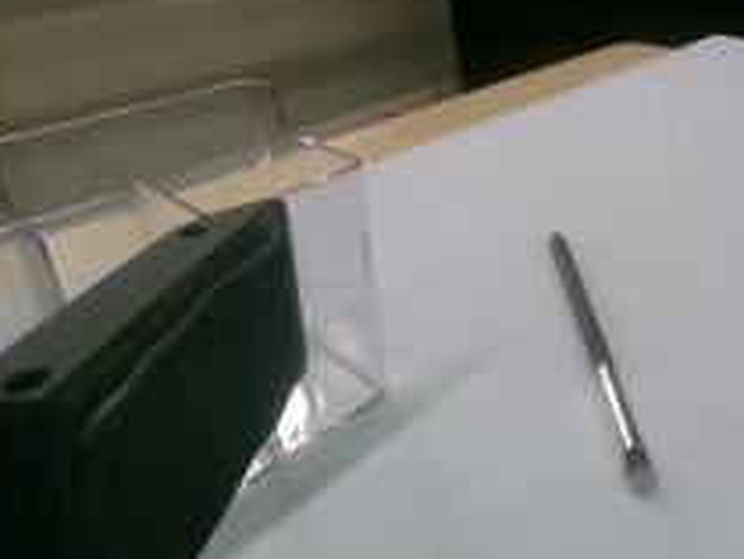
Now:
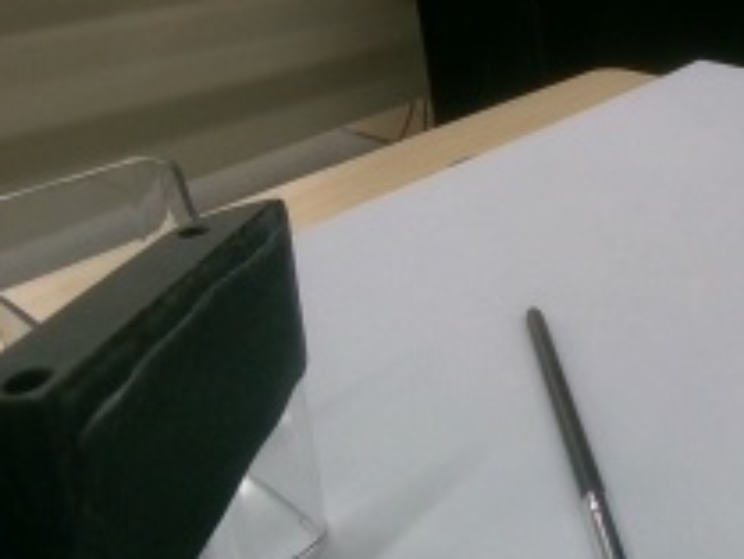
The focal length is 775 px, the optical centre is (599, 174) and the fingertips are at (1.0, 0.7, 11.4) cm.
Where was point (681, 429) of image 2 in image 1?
[682, 325]
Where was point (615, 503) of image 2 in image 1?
[624, 376]
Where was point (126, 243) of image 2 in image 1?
[226, 156]
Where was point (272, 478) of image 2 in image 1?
[341, 353]
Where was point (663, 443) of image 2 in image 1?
[666, 335]
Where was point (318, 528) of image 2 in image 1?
[379, 387]
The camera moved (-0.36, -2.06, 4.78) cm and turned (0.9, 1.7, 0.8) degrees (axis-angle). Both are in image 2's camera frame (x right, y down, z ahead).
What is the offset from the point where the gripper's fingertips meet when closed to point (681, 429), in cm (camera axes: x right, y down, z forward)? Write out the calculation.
Same point in image 1: (682, 325)
Lens distortion: small
Corrected for the turn = (682, 325) rotated by (-0.9, -1.7, -0.8) degrees = (661, 336)
Parallax in y = 336 - 429 = -93 px
Pixels from centre = 336 - 174 = 162 px
Depth = (focal length * move down - pixels from centre * move ahead) / parallax = (775 * (-2.06) - 162 * 4.78) / (-93) = (-1596.5 - 774.36) / (-93) = -2370.86 / (-93) = 25.5 cm
Right of the camera = (x - centre x) * depth / focal length = (681 - 599) * 25.5 / 775 = 2.7 cm
Down from the camera = (y - centre y) * depth / focal length = (429 - 174) * 25.5 / 775 = 8.4 cm
From the fingertips = (right, down, depth) - fingertips = (2.7, 8.4, 25.5) - (1.0, 0.7, 11.4) = (1.7, 7.7, 14.1) cm
Would closing now pinch that exact spot? no
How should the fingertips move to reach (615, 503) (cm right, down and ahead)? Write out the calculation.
Same point in image 1: (624, 376)
Lens distortion: small
Corrected for the turn = (624, 376) rotated by (-0.9, -1.7, -0.8) degrees = (604, 389)
Parallax in y = 389 - 503 = -114 px
Pixels from centre = 389 - 174 = 215 px
Depth = (focal length * move down - pixels from centre * move ahead) / parallax = (775 * (-2.06) - 215 * 4.78) / (-114) = (-1596.5 - 1027.7) / (-114) = -2624.2 / (-114) = 23.0 cm
Right of the camera = (x - centre x) * depth / focal length = (615 - 599) * 23.0 / 775 = 0.5 cm
Down from the camera = (y - centre y) * depth / focal length = (503 - 174) * 23.0 / 775 = 9.8 cm
From the fingertips = (right, down, depth) - fingertips = (0.5, 9.8, 23.0) - (1.0, 0.7, 11.4) = (-0.5, 9.1, 11.6) cm
Would closing now pinch that exact spot? no
